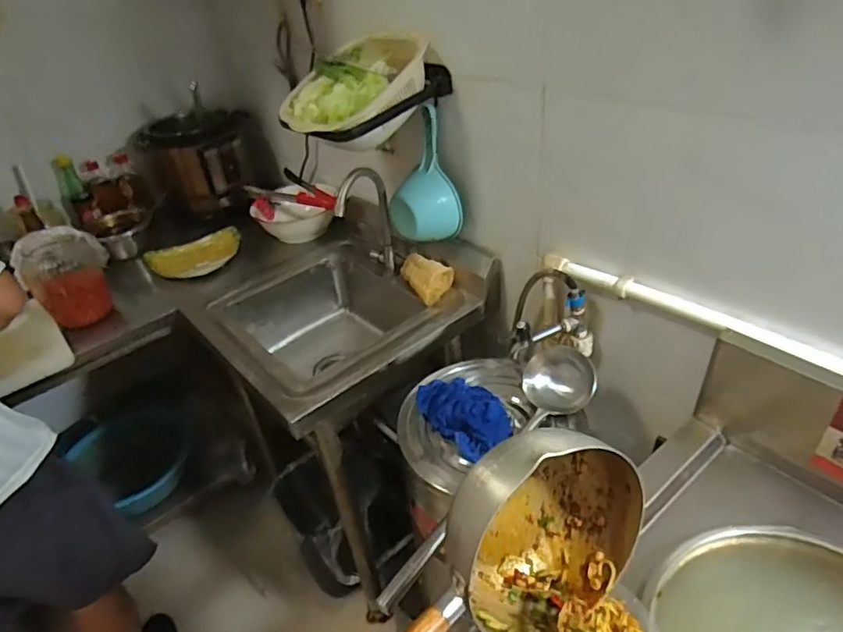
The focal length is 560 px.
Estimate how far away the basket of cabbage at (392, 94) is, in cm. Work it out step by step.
Endpoints: (319, 139), (421, 38)
Physical size ≈ 26.3 cm
Size in pixels = sqrt((421 - 319)^2 + (139 - 38)^2) = 144 px
Distance = focal length * physical size / size in pixels = 560 * 26.3 / 144 = 102.3 cm
